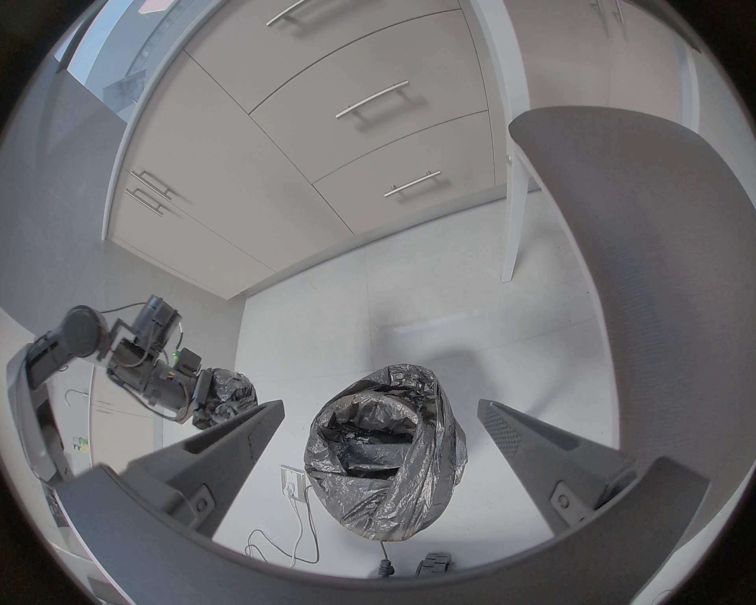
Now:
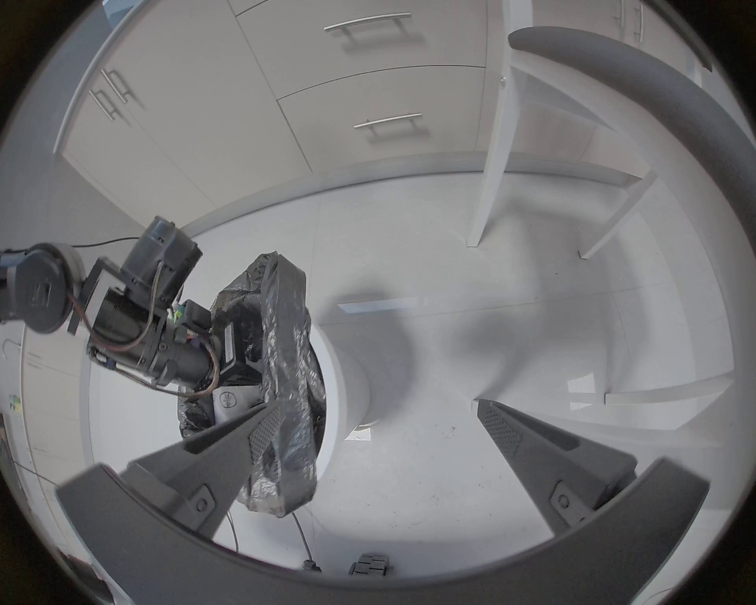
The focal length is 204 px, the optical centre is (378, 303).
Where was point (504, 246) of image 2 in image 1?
[536, 274]
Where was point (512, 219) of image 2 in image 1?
[541, 243]
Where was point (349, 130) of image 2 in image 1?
[380, 196]
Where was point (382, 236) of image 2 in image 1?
[426, 283]
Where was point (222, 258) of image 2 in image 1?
[288, 313]
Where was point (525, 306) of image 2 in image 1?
[560, 330]
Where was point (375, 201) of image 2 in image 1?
[414, 248]
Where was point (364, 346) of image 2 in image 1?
hidden
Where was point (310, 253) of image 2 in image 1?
[366, 305]
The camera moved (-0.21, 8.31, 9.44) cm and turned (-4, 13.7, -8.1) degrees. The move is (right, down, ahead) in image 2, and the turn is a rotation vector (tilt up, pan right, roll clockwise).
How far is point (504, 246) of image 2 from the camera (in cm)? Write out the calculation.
Match in image 1: (536, 274)
Lens distortion: too large to triangulate
Estimated depth ≈ 45.1 cm
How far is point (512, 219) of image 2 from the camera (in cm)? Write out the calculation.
Match in image 1: (541, 243)
Lens distortion: too large to triangulate
Estimated depth ≈ 47.4 cm
